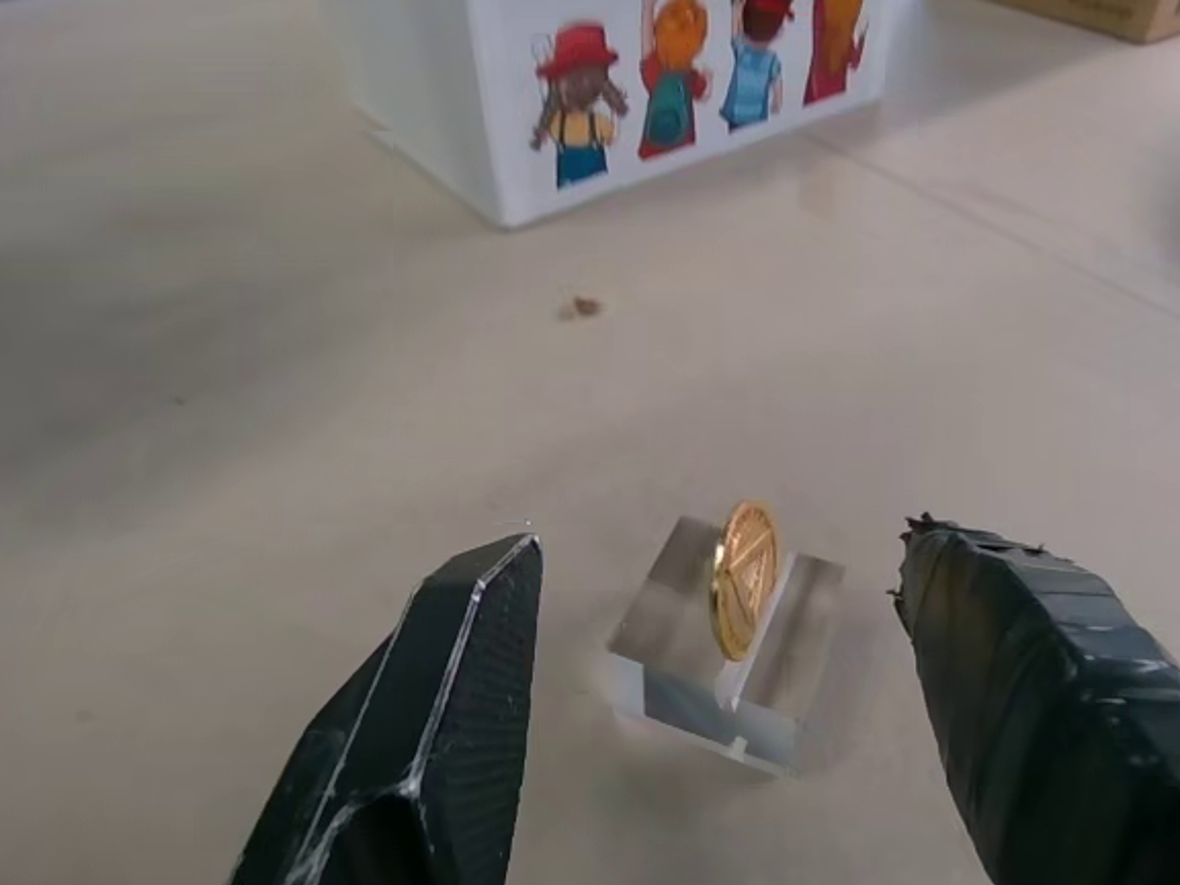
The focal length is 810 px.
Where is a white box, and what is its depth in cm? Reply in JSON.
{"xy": [457, 76], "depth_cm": 22.5}
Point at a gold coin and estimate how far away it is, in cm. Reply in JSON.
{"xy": [744, 574], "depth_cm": 12.4}
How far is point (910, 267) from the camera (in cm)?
22.7
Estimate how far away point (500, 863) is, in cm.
7.5
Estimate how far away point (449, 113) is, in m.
0.240
